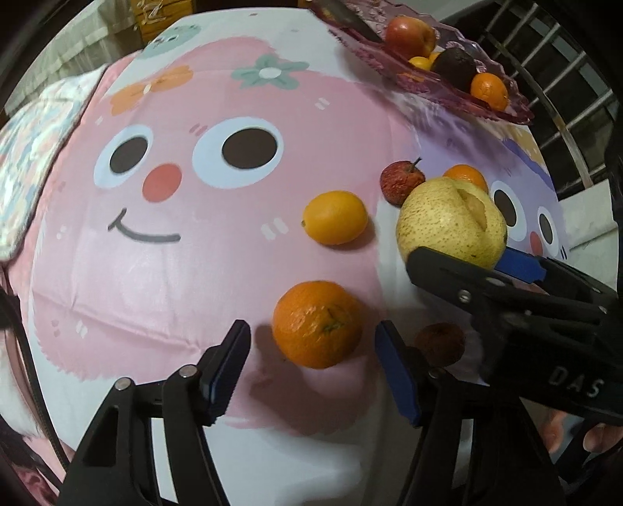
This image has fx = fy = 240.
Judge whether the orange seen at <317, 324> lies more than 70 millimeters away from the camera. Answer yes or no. yes
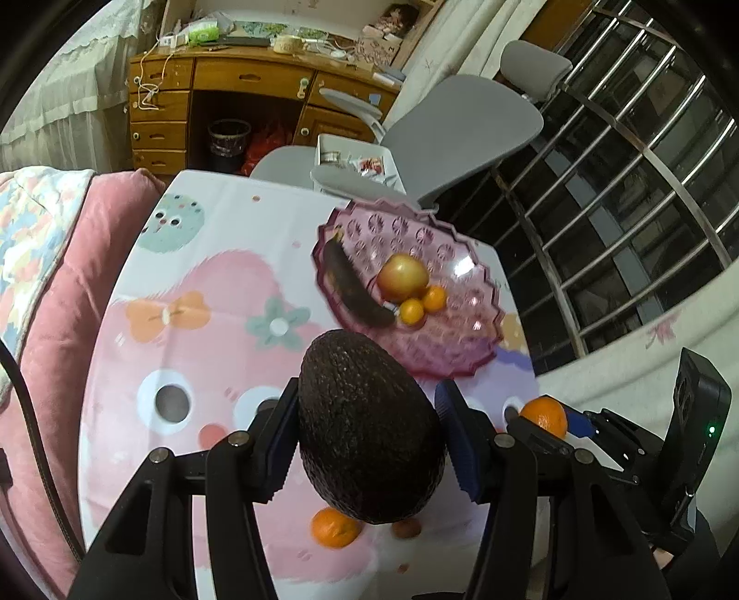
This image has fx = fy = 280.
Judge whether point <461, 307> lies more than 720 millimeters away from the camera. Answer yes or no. no
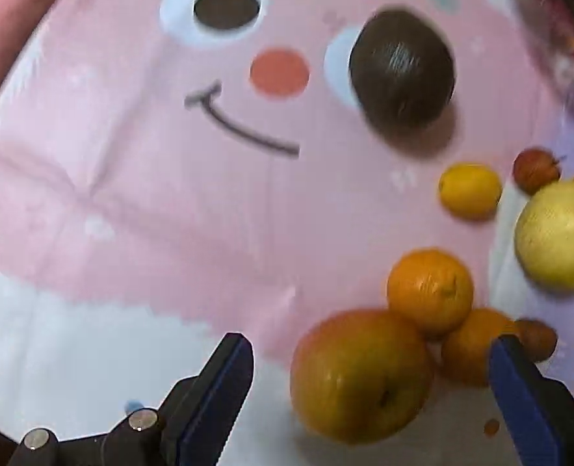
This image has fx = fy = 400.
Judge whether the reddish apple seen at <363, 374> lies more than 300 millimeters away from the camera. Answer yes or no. no
